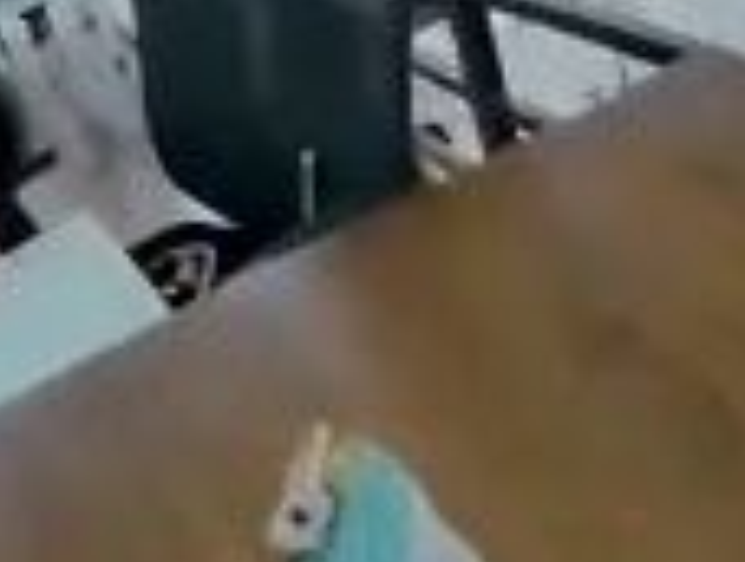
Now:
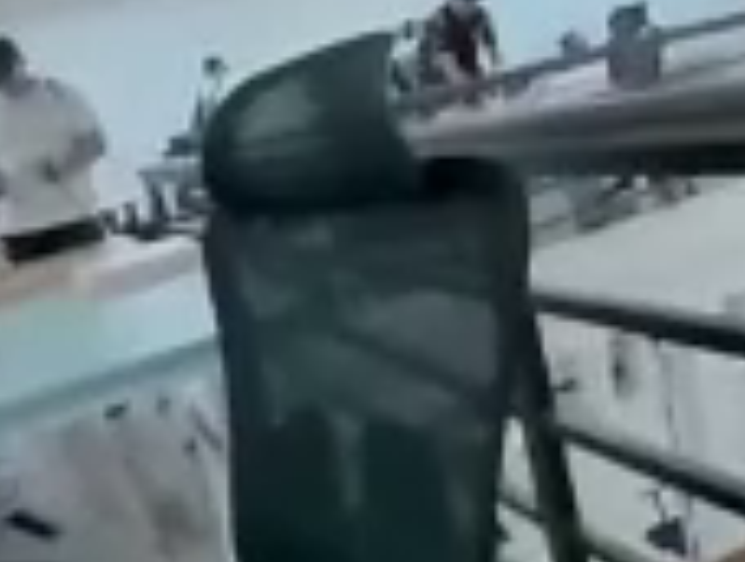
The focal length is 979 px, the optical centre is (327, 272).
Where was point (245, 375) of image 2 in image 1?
out of view
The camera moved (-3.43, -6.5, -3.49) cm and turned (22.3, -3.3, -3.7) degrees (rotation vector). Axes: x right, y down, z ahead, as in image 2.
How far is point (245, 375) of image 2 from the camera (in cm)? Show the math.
In image 1: out of view, so can't triangulate
Depth: about 121.8 cm
